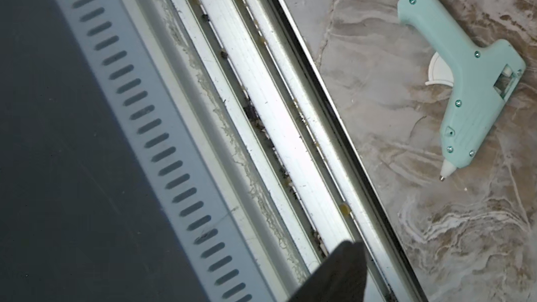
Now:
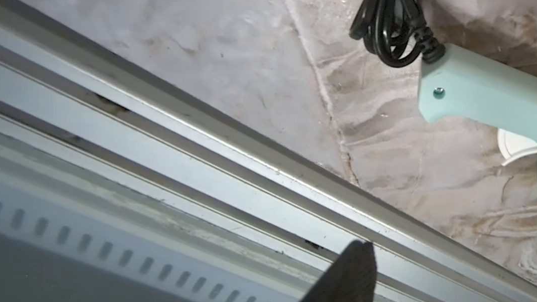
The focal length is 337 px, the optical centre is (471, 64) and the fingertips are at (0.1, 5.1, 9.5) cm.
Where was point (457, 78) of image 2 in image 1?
out of view
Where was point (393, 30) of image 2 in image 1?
out of view
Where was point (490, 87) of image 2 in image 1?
[441, 13]
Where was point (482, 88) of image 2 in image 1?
[437, 11]
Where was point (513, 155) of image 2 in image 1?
[434, 80]
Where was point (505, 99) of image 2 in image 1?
[447, 25]
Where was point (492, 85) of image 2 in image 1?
[442, 13]
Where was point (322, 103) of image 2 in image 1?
out of view
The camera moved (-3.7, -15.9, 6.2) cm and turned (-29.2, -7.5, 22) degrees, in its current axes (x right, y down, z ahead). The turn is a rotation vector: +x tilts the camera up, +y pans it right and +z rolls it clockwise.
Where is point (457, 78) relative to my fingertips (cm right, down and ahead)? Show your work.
Same point in image 1: out of view, so can't triangulate
Estimated depth ≈ 14.5 cm
Right of the camera = (x - centre x) · depth / focal length = (457 - 471) · 14.5 / 337 = -0.6 cm
Down from the camera = (y - centre y) · depth / focal length = (78 - 64) · 14.5 / 337 = 0.6 cm
From the fingertips = (right, down, depth) - fingertips = (-0.6, 0.6, 14.5) - (0.1, 5.1, 9.5) = (-0.7, -4.5, 5.0) cm
Would the fingertips close on that exact spot? no
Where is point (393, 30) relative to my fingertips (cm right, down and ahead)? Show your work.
Same point in image 1: out of view, so can't triangulate
Estimated depth ≈ 14.5 cm
Right of the camera = (x - centre x) · depth / focal length = (393 - 471) · 14.5 / 337 = -3.4 cm
Down from the camera = (y - centre y) · depth / focal length = (30 - 64) · 14.5 / 337 = -1.5 cm
From the fingertips = (right, down, depth) - fingertips = (-3.4, -1.5, 14.5) - (0.1, 5.1, 9.5) = (-3.5, -6.6, 5.0) cm
Would the fingertips close on that exact spot? no
